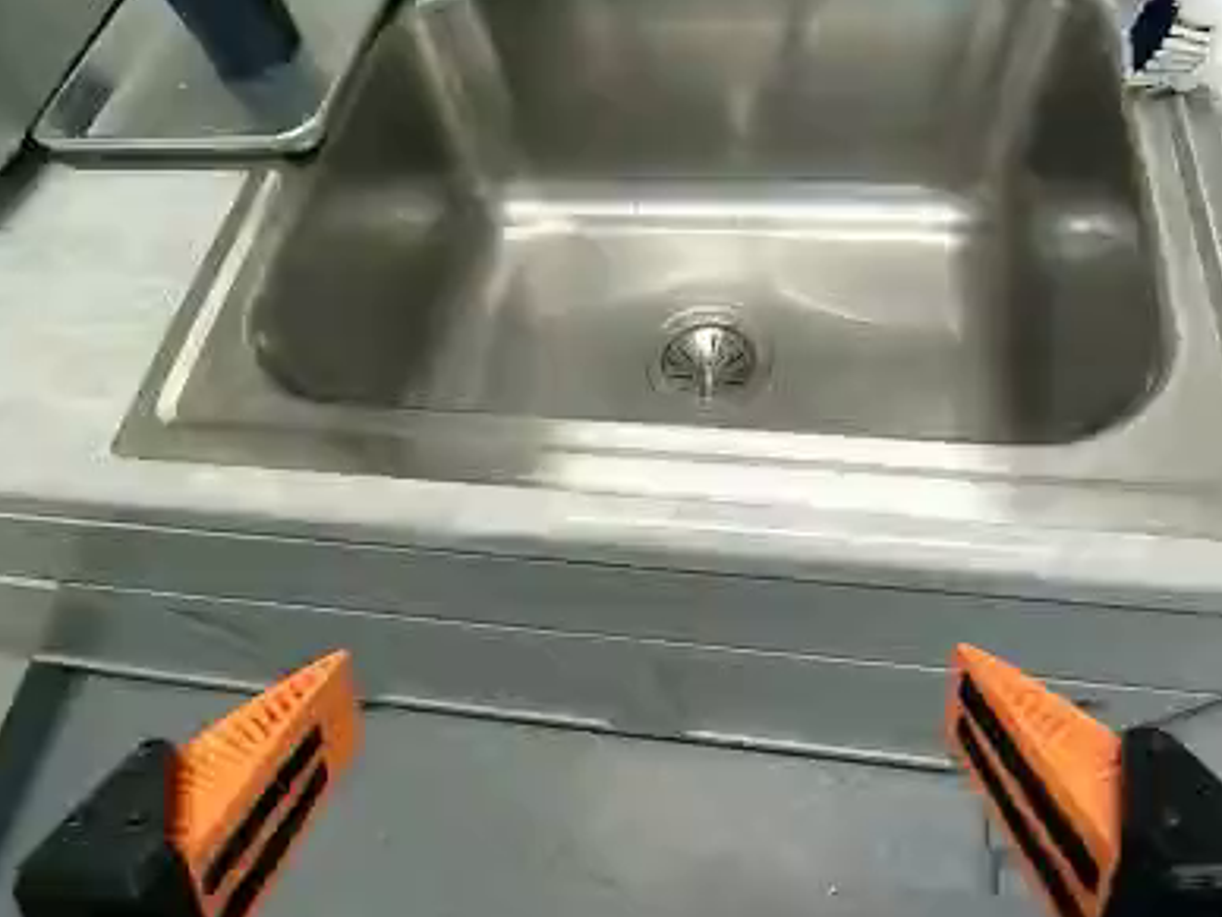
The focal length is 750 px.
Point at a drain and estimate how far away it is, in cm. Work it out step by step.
Pixel: (713, 357)
Edge pixels: (659, 356), (760, 356)
Span in the image = 760 − 659 = 101 px
Physical span ≈ 9.1 cm
Depth = focal length × physical span / span in the image = 750 × 9.1 / 101 = 67.6 cm
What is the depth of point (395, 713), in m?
1.216
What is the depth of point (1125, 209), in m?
0.447
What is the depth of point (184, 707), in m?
1.247
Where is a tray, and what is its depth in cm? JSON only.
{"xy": [146, 96], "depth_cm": 58.3}
